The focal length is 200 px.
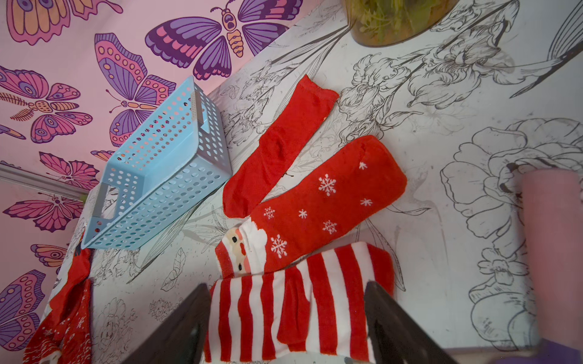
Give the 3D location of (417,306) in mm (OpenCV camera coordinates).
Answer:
(106, 97, 165)

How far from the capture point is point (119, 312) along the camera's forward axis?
1.211 ft

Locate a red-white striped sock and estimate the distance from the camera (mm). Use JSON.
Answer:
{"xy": [318, 299], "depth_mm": 191}

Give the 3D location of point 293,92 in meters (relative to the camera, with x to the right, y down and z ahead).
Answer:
(0.013, -0.138, 0.351)

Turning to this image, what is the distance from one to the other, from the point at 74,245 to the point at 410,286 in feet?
2.812

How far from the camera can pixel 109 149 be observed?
0.654 metres

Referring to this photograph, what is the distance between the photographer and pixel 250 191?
12.15 inches

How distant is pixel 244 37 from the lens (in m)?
0.472

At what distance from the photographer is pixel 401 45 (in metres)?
0.270

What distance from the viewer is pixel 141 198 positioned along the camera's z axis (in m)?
0.307

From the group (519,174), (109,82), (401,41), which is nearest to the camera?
(519,174)

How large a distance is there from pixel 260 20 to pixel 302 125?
0.308 m

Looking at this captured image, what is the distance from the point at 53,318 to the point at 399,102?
76.4cm

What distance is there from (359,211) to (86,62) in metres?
0.646

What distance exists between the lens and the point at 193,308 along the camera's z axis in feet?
0.261

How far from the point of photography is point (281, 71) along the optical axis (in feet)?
1.283

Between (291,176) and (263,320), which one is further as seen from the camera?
(291,176)

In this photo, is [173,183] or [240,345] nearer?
[240,345]
